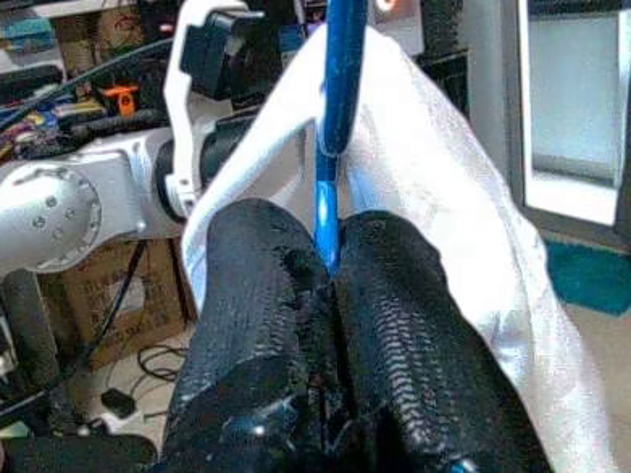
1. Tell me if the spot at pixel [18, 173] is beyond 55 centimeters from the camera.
no
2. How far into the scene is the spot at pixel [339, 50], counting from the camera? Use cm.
8.1 centimeters
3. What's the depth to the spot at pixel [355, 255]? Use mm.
82 millimeters
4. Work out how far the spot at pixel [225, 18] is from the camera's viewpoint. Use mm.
291 millimeters
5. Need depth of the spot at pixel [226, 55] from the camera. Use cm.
29.2 centimeters
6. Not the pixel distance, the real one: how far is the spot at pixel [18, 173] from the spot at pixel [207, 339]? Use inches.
11.7 inches
